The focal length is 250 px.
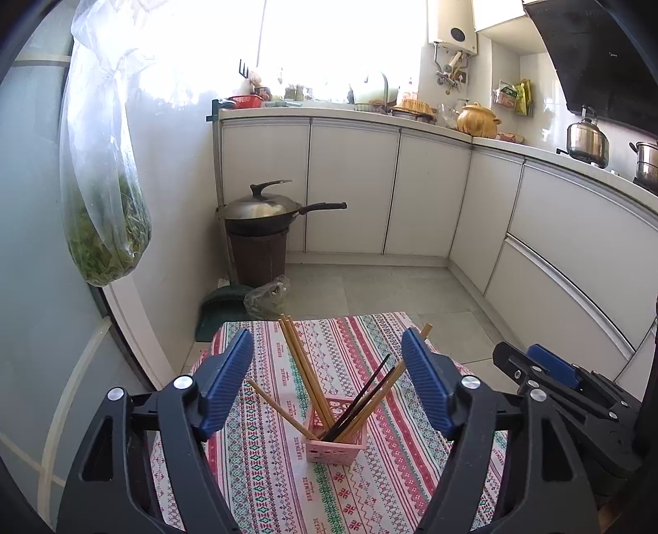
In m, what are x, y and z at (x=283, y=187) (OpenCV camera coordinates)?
(-0.201, -0.363, 1.082)

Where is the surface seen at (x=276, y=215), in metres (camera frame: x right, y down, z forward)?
(-0.180, -0.186, 0.853)

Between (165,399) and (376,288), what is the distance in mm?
1154

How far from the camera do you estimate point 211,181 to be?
932mm

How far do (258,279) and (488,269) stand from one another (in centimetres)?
100.5

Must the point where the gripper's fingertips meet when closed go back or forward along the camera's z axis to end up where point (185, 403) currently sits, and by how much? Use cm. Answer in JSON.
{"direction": "back", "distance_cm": 6.0}

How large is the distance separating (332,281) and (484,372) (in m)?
0.794

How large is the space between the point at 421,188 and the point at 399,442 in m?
1.093

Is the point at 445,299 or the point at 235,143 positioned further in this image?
the point at 445,299

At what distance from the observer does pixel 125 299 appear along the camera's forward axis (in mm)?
297

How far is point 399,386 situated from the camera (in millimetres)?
416

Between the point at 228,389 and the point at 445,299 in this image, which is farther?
the point at 445,299

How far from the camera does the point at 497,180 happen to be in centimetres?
87.1

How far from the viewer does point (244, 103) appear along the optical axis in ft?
3.069

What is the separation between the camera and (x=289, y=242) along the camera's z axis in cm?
122.7

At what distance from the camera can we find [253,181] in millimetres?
1053

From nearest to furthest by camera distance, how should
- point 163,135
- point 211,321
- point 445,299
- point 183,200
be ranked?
point 163,135, point 183,200, point 211,321, point 445,299

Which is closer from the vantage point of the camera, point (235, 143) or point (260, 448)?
point (260, 448)

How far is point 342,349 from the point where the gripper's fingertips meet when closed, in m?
0.393

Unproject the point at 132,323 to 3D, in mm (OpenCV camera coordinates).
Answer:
(-316, 88, 310)

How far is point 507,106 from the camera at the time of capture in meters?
1.010

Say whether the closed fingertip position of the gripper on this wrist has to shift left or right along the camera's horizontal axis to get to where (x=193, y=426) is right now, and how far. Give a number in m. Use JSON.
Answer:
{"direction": "left", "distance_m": 0.044}

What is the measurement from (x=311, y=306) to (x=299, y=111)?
0.826 m

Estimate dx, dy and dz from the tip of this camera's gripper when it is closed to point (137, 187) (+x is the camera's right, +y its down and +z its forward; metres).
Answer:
(-0.175, -0.109, 0.044)

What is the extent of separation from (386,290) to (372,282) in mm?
83

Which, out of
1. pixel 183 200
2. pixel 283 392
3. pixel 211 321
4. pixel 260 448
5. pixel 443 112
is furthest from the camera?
pixel 443 112

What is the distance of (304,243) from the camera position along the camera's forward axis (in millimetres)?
1238
